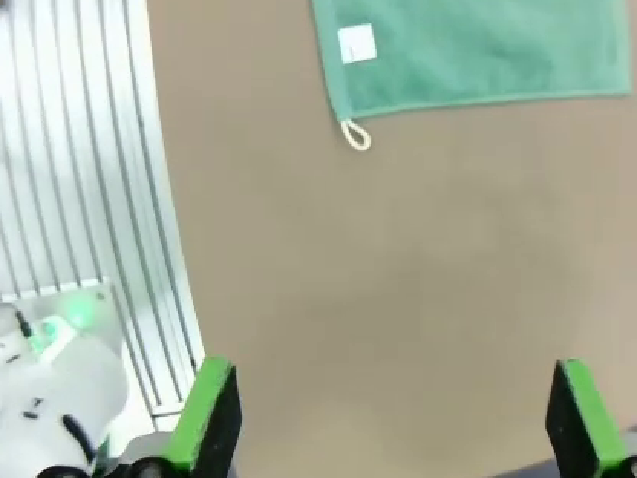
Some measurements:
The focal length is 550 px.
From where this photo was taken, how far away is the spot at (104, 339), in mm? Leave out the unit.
658
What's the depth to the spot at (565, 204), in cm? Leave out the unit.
55.8
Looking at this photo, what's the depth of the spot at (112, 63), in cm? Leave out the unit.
60.1
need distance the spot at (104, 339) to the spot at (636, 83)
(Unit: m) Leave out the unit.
0.706
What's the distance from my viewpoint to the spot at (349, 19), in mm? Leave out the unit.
488
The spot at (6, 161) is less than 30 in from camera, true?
yes
